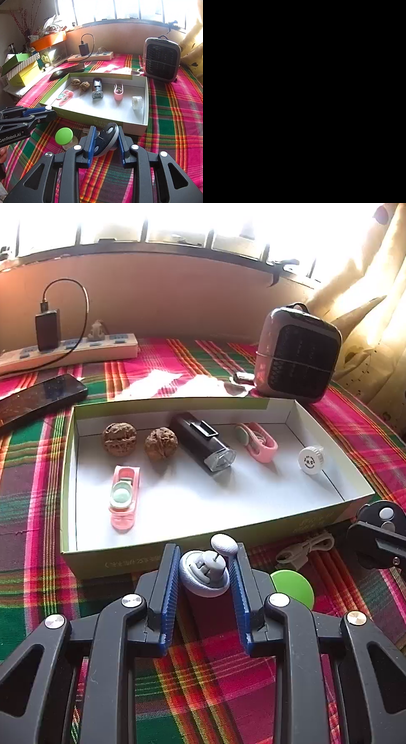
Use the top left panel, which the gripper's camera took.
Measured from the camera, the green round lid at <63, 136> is 140 millimetres away.
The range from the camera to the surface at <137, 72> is 309 millimetres.
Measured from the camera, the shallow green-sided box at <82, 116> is 165 millimetres away.
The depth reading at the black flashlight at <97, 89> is 230 millimetres.
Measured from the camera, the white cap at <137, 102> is 175 millimetres away.
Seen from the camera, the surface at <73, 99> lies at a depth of 247 millimetres.
